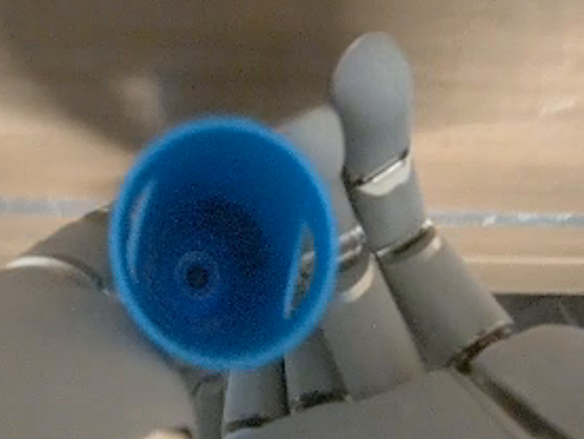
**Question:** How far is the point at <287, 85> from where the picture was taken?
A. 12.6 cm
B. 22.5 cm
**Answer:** A. 12.6 cm

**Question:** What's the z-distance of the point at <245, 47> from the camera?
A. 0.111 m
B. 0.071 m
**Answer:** A. 0.111 m

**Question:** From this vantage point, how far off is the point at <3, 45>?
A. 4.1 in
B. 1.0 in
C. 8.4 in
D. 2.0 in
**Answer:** A. 4.1 in

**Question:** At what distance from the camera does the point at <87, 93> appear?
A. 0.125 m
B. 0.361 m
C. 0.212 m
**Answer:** A. 0.125 m

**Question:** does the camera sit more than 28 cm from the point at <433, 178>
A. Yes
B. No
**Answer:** B. No

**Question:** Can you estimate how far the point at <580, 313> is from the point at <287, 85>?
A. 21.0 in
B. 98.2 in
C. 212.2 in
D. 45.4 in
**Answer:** A. 21.0 in

